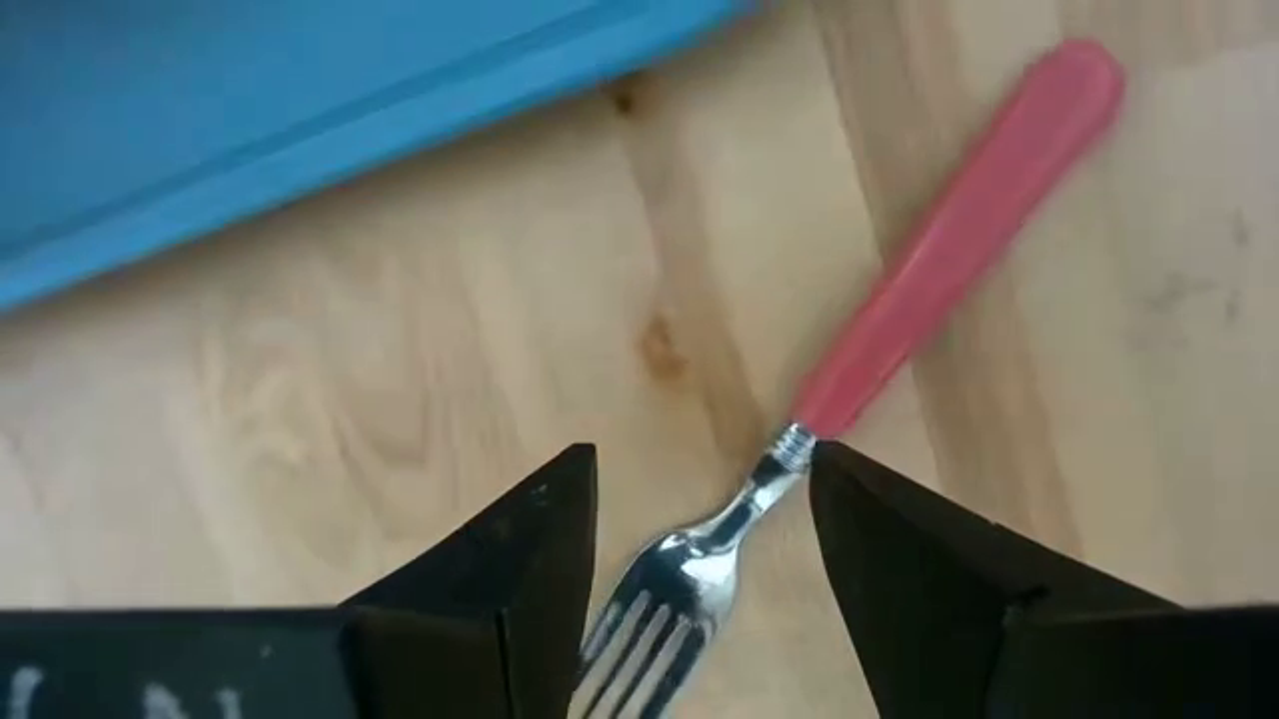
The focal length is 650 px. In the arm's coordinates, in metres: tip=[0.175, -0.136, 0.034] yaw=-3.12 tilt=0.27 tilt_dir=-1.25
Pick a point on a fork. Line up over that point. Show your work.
Fork: at (942, 228)
Going straight down, the gripper lands at: (703, 423)
Gap right in the picture ~ 0.055 m
Gap up in the picture ~ 0.047 m
Picture right, in the arm's axes = (cos(yaw), sin(yaw)) = (cos(-3.12), sin(-3.12)) = (-1.000, -0.022)
Picture up, in the arm's axes = (-sin(yaw), cos(yaw)) = (0.022, -1.000)
Move = gap right * picture right + gap up * picture up = 0.055 * (-1.000, -0.022) + 0.047 * (0.022, -1.000) = (-0.054, -0.048) m
Goal = tip + move = (0.175, -0.136) + (-0.054, -0.048) = (0.121, -0.184) m
Distance to move = sqrt((-0.054)**2 + (-0.048)**2) = 0.072 m
Lined up before the move (within 0.02 m)? 0.072 >= 0.02, so no
